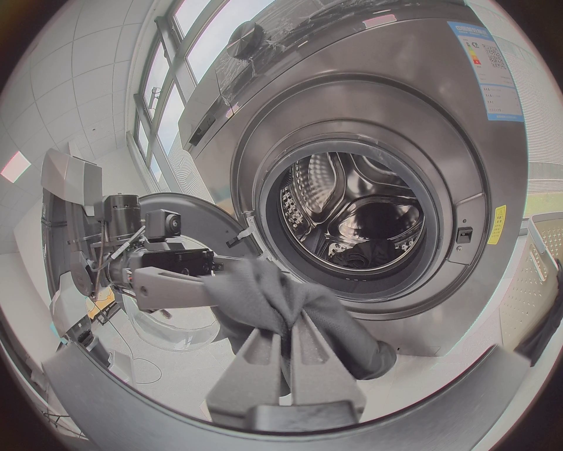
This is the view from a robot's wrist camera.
- Tell me how far into the scene the drum @ [327, 182] sits, measured from the camera.
- Around 50.1cm
- Is the point at [161, 128] nearer to the point the photo was taken from than the point at [318, 147]? (yes/no)
- No
- Is the point at [286, 139] nearer to the point the photo was taken from than the point at [155, 199]? (yes/no)
- Yes
- How distant is the drum @ [327, 182] from the point at [161, 128]?
- Around 259.4cm
- Is the point at [274, 172] farther from the camera than the point at [304, 190]? (yes/no)
- No
- What's the range from the camera to the point at [223, 183]?
- Around 32.8cm
- Between the point at [223, 183] and the point at [286, 139], how far is it?
- Around 19.0cm
